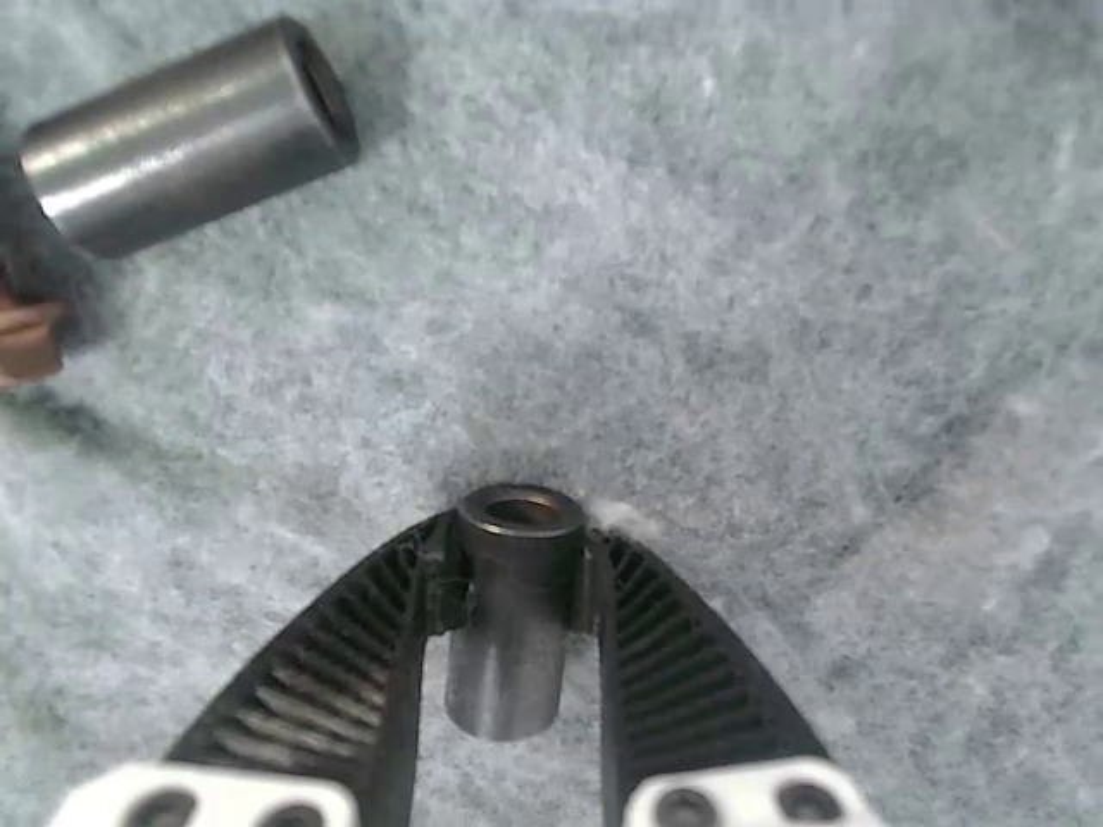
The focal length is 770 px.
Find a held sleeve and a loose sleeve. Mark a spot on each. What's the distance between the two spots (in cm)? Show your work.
Held sleeve: at (510, 638), depth: about 11.2 cm
Loose sleeve: at (180, 138), depth: about 9.0 cm
Difference across the image: about 7.4 cm
Depth difference = 11.2 - 9.0 = 2.2 cm
Distance = sqrt(difference across the image^2 + depth difference^2) = sqrt(7.4^2 + 2.2^2) = 7.7 cm
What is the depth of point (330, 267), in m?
0.112
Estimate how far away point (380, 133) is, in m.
0.107
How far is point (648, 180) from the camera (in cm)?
10.9
